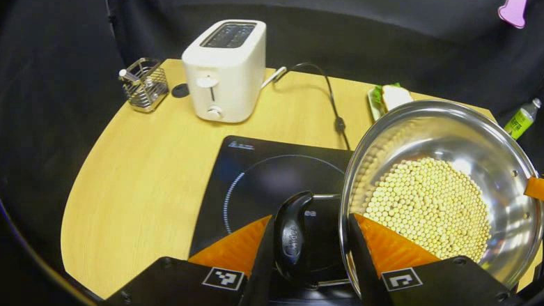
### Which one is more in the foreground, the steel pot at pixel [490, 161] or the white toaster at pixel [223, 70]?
The steel pot.

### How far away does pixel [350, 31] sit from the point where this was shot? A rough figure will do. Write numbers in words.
Five hundred six millimetres.

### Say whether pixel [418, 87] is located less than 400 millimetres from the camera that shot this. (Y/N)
N.

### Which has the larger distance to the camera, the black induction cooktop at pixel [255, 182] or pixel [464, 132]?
The black induction cooktop at pixel [255, 182].

